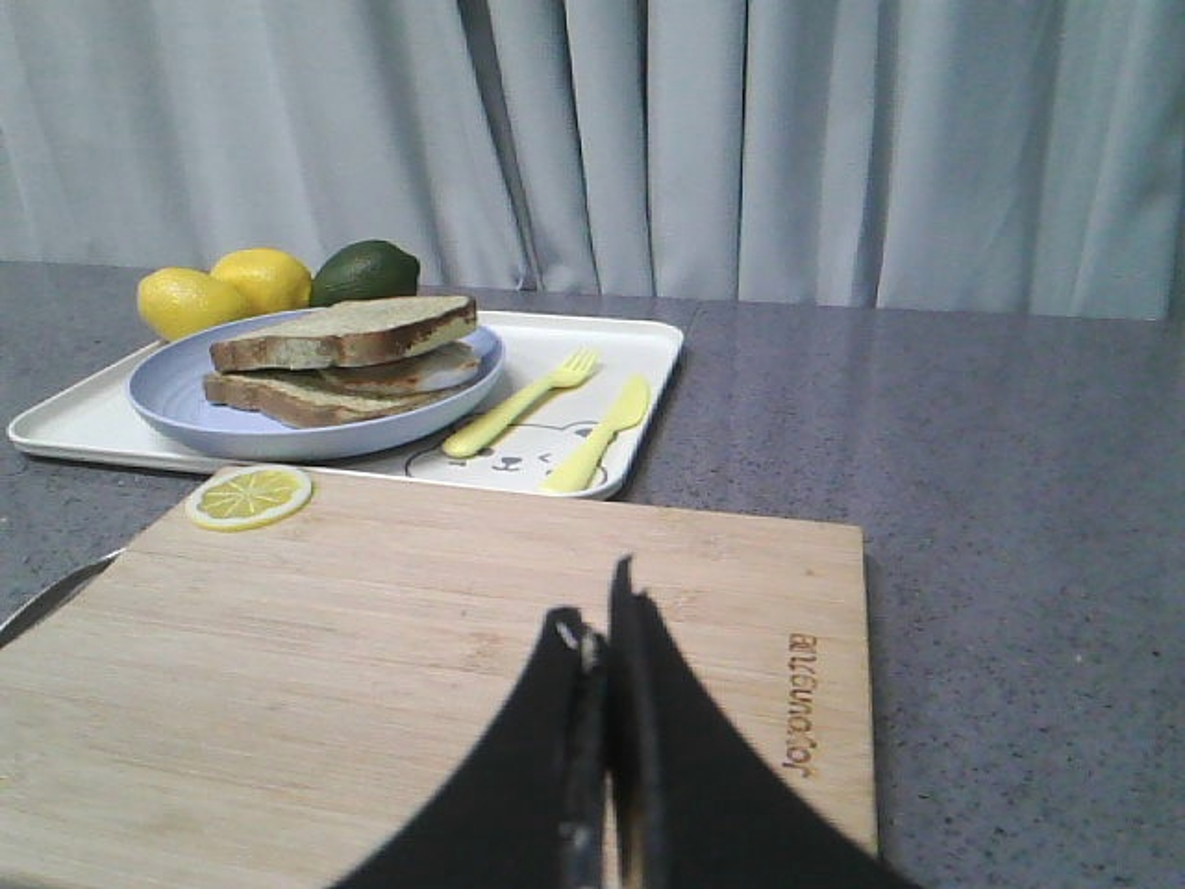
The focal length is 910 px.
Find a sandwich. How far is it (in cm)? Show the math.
Position in the image: (347, 362)
Endpoints: (206, 377), (473, 350)
Apparent span = √((473 − 206)² + (377 − 350)²) = 268 px
True span ≈ 16.4 cm
Depth = focal length × true span / apparent span = 910 × 16.4 / 268 = 55.7 cm
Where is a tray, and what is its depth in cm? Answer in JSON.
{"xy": [87, 421], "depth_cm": 57.5}
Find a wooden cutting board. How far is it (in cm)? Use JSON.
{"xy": [245, 704], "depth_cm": 32.4}
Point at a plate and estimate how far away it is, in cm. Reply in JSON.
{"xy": [167, 397], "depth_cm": 55.7}
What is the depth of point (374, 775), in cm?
29.4
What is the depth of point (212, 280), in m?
0.662
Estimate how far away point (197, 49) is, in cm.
80.3
